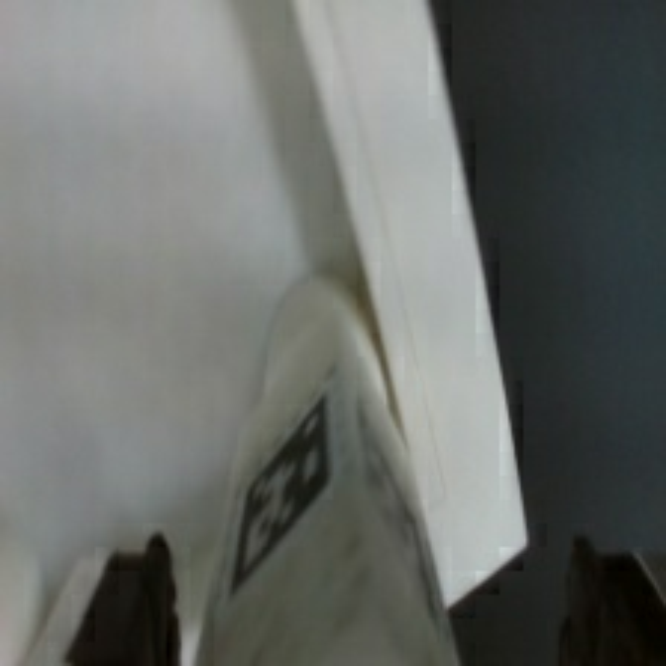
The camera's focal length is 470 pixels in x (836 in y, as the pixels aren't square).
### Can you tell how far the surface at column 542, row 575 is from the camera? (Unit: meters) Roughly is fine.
~0.18 meters

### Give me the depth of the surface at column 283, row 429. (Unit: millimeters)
~98 millimeters

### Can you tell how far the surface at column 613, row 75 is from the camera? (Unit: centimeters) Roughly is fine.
~14 centimeters

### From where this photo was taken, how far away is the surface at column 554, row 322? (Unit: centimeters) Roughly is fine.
~16 centimeters

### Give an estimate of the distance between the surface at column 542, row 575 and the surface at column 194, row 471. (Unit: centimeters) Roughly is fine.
~13 centimeters

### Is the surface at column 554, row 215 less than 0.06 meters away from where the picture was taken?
no

